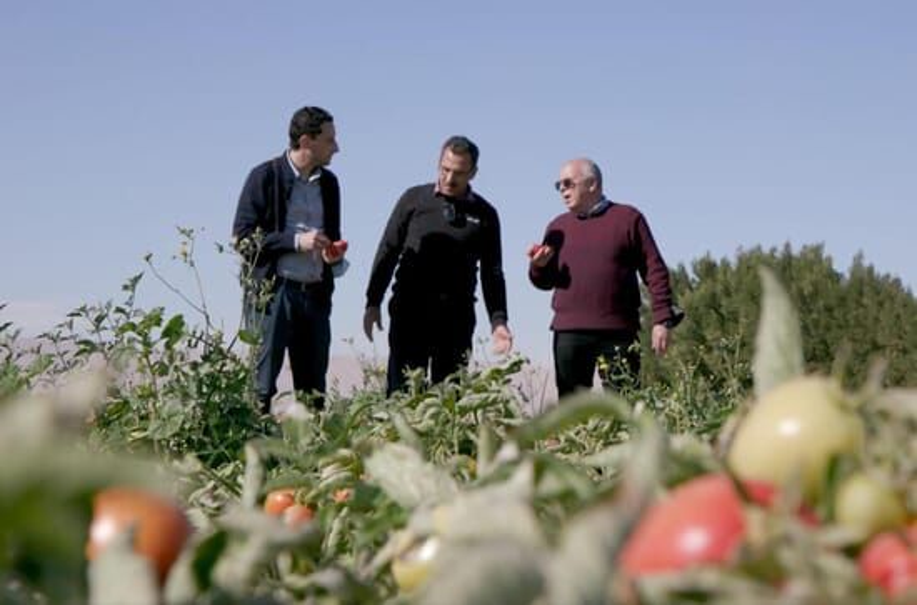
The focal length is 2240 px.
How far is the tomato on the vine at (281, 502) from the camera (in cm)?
278.7
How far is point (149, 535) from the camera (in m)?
1.376
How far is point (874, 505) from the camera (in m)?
1.215
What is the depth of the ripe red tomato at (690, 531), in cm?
117.7
